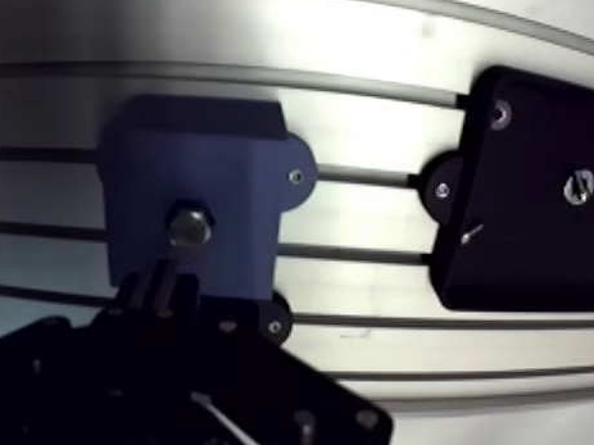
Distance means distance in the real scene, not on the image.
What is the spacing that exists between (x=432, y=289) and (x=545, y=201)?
9.4 cm

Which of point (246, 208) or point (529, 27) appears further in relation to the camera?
point (529, 27)

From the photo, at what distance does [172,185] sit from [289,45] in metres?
0.10

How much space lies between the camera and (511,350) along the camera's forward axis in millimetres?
342

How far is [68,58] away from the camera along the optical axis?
0.23 m

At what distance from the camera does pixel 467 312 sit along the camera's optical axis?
0.30 m

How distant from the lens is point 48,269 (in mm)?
285

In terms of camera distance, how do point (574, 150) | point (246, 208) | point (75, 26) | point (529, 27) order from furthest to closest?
point (574, 150) > point (529, 27) > point (75, 26) > point (246, 208)

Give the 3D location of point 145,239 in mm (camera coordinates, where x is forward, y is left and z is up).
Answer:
(202, 64, -7)

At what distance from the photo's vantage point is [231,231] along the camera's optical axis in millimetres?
204

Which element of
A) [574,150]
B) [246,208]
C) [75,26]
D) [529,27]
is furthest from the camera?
[574,150]

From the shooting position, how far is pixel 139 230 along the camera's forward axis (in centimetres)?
20.0

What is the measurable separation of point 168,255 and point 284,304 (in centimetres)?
11.2

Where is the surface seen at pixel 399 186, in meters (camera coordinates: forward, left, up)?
(0.281, -0.059, 0.021)

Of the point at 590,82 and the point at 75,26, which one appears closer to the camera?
the point at 75,26

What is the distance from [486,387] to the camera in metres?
0.36

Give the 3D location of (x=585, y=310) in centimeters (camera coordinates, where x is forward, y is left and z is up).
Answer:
(31.1, -21.3, -6.3)

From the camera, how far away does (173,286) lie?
15.3 cm

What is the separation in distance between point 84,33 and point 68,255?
13.7cm

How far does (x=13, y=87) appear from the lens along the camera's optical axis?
233 millimetres

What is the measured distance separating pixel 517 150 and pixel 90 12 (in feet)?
0.82

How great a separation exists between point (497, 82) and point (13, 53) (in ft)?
0.85

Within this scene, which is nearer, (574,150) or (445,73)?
(445,73)
